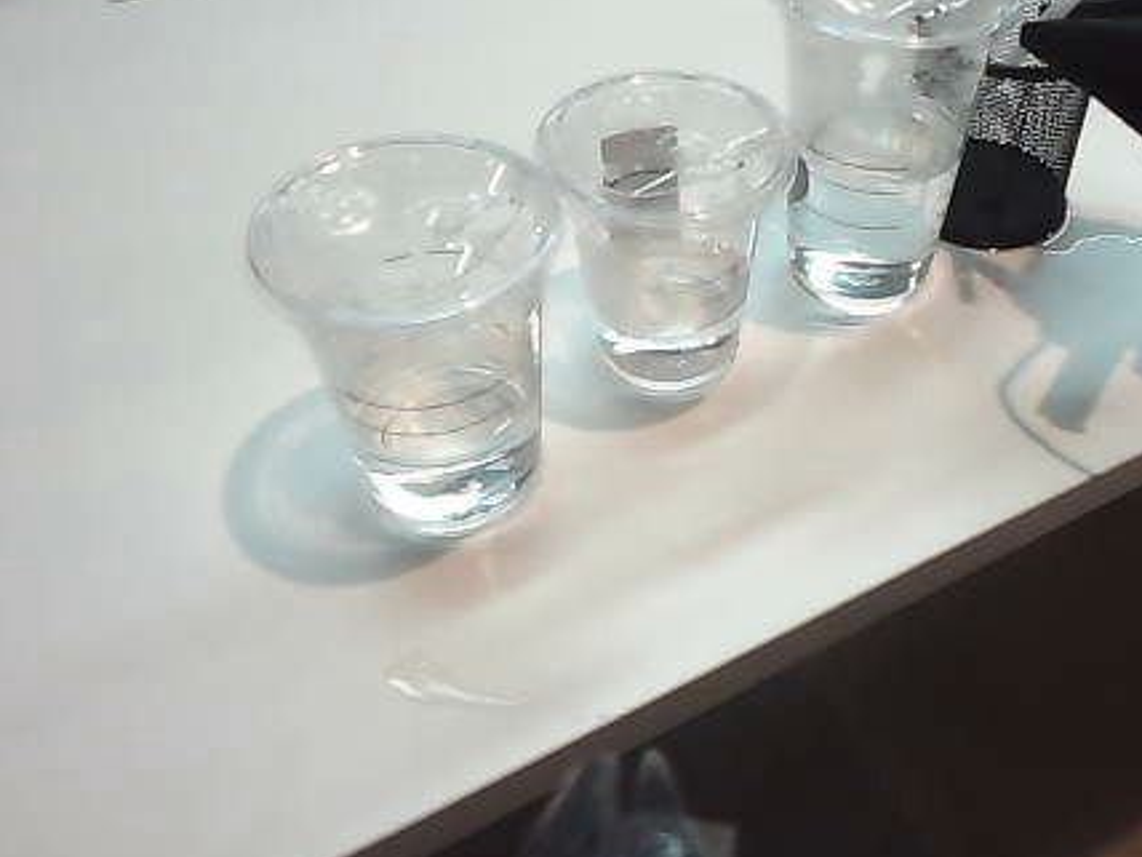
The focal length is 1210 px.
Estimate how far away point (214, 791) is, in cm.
37.3
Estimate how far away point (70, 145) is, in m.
0.60
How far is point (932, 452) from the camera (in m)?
0.48
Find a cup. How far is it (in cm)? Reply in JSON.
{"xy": [404, 246], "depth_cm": 37.5}
